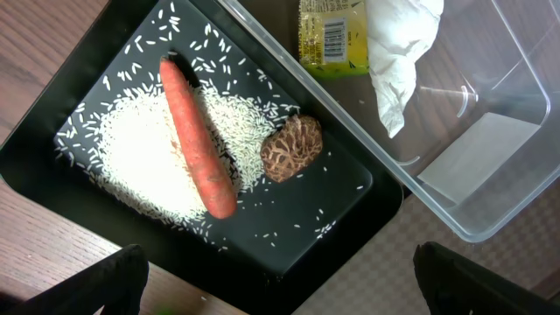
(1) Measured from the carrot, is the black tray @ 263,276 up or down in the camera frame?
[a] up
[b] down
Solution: [b]
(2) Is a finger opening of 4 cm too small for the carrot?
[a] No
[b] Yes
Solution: [a]
